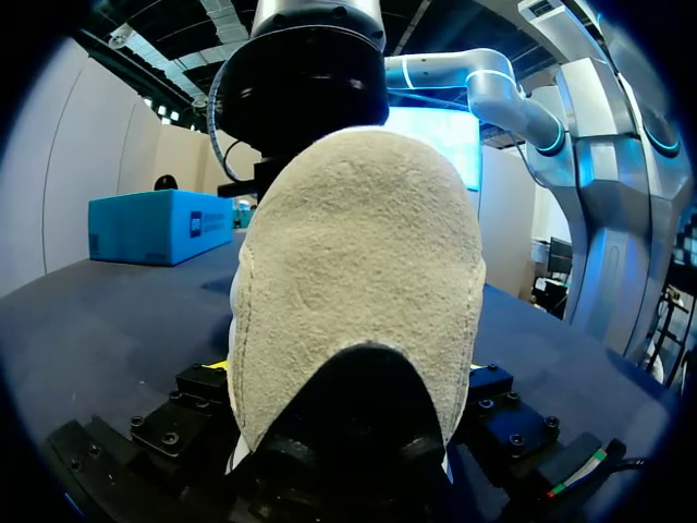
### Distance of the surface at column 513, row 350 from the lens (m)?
Somewhere near 0.176 m.

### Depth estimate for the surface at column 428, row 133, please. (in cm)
Close to 147.9 cm.

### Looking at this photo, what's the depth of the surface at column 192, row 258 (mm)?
The depth is 405 mm.

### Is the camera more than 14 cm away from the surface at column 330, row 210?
No

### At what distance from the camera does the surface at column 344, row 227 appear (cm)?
It's about 6.3 cm away.

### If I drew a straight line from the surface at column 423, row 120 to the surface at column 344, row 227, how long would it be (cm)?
Roughly 189.7 cm in a straight line.

